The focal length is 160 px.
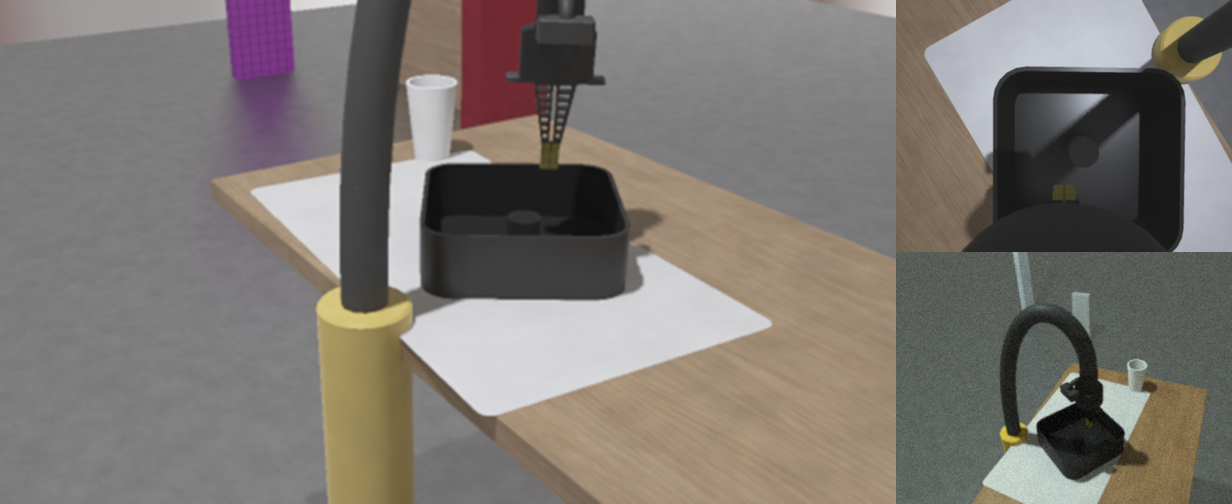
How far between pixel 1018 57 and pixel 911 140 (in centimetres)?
20.1

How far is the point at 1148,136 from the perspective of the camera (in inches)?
9.44

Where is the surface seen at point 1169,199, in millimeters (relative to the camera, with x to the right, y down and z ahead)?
(129, 89, 194)

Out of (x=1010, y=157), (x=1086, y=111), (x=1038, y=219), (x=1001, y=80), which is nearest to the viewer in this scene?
(x=1038, y=219)

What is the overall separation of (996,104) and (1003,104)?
18 millimetres

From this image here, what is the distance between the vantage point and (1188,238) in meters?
0.248

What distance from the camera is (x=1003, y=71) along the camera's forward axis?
23.8 cm

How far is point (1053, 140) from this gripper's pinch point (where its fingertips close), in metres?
0.101

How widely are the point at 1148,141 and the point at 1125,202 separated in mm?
98

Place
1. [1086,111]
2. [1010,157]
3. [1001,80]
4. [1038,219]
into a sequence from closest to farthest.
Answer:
[1038,219] → [1001,80] → [1010,157] → [1086,111]

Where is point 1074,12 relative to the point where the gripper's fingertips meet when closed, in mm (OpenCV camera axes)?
(16, -229, 93)

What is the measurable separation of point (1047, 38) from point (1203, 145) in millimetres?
290

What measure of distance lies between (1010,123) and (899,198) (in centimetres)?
20.6

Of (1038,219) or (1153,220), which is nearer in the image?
(1038,219)

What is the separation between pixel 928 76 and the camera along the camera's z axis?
0.235 m

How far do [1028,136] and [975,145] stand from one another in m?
0.083

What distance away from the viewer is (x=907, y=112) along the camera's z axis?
23.5 centimetres

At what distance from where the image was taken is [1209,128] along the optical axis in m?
0.246

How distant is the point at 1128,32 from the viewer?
241 mm

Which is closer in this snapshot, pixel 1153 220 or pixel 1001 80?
pixel 1001 80

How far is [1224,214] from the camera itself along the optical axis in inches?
9.80

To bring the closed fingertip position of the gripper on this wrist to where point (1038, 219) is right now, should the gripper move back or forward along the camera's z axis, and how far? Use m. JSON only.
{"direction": "back", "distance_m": 0.107}

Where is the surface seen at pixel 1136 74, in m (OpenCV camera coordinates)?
(0.083, -0.059, 0.181)

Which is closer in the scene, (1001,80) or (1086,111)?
(1001,80)

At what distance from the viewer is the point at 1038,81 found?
0.217m

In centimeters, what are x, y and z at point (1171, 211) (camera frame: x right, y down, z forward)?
(12.9, 10.2, 19.0)

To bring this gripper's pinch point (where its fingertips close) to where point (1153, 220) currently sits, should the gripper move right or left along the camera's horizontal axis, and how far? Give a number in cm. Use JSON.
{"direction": "right", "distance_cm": 12.3}
